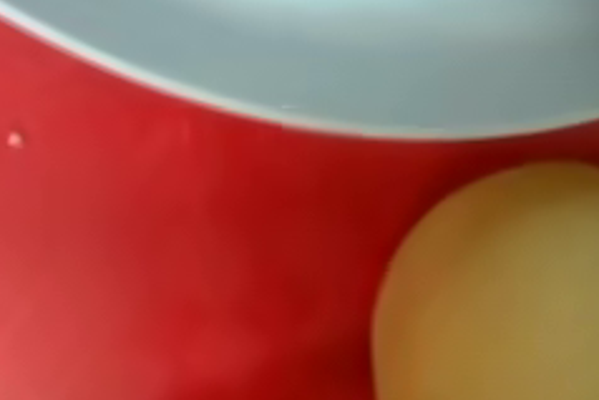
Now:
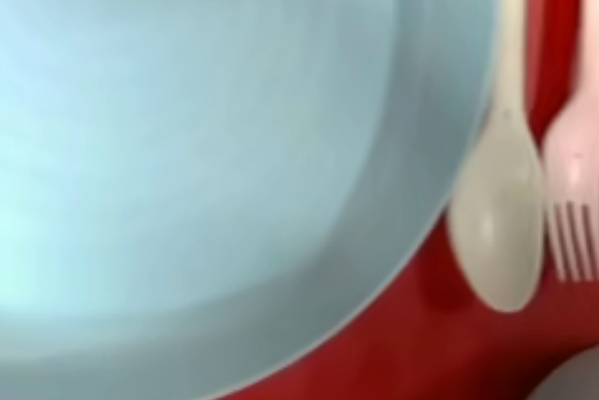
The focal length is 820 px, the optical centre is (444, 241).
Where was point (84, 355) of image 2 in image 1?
[298, 11]
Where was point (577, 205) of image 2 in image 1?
out of view
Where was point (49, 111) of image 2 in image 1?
out of view
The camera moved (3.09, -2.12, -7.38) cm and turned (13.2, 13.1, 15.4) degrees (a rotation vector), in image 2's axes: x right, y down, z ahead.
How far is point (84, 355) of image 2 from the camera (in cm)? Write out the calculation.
Same point in image 1: (298, 11)
Lens distortion: small
Without the rotation = (298, 11) rotated by (-13.2, -13.1, -15.4) degrees = (68, 269)
Parallax in y = 269 − 355 = -86 px
Pixels from centre = 269 − 241 = 28 px
Depth = (focal length × move down − pixels from centre × move ahead) ÷ parallax = (820 × (-2.12) − 28 × (-7.38)) ÷ (-86) = (-1738.4 − (-206.64)) ÷ (-86) = -1531.76 ÷ (-86) = 17.8 cm
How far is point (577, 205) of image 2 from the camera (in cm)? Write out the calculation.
Same point in image 1: out of view, so can't triangulate
Depth ≈ 25.3 cm
